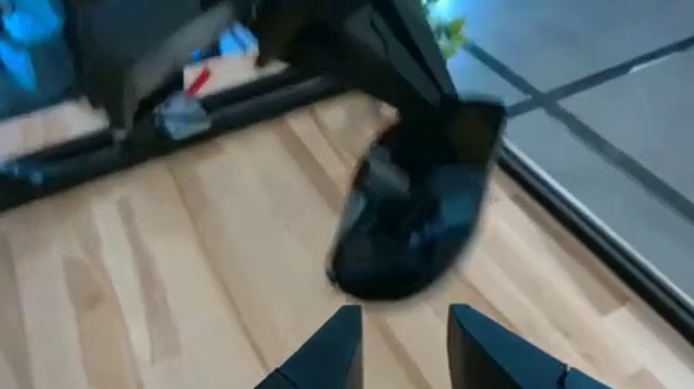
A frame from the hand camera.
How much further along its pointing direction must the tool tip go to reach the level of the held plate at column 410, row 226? About 11.5cm.
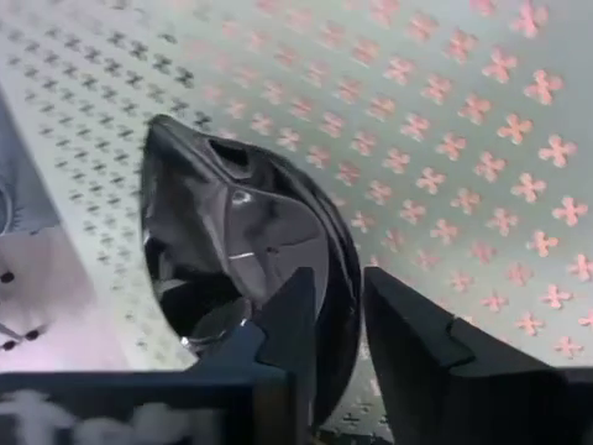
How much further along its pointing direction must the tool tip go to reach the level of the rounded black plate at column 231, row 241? About 2.2cm.
